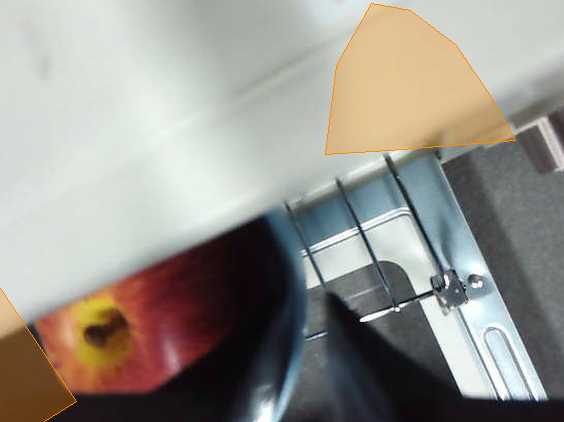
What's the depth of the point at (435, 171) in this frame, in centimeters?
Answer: Approximately 21 cm.
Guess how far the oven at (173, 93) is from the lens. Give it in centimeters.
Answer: Depth: 6 cm.
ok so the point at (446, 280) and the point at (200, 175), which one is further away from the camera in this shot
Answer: Farther: the point at (446, 280)
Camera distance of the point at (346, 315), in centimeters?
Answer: Around 11 cm.
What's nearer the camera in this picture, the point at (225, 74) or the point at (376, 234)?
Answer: I'd say the point at (225, 74).
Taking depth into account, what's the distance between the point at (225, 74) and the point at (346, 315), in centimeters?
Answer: Around 7 cm, point to point.
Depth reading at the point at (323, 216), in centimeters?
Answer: I'd say 22 cm.
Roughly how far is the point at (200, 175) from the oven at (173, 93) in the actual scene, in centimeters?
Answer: 1 cm
